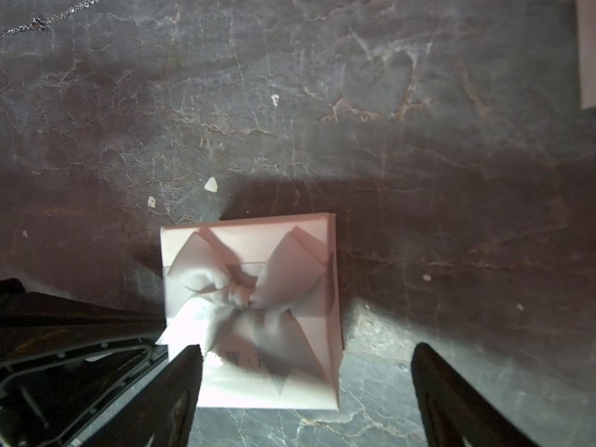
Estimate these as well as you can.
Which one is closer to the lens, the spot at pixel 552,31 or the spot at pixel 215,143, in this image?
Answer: The spot at pixel 552,31.
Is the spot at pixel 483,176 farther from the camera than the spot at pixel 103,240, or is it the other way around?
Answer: The spot at pixel 103,240.
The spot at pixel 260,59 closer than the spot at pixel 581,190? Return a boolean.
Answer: False
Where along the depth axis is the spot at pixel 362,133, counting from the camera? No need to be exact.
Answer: 12cm.
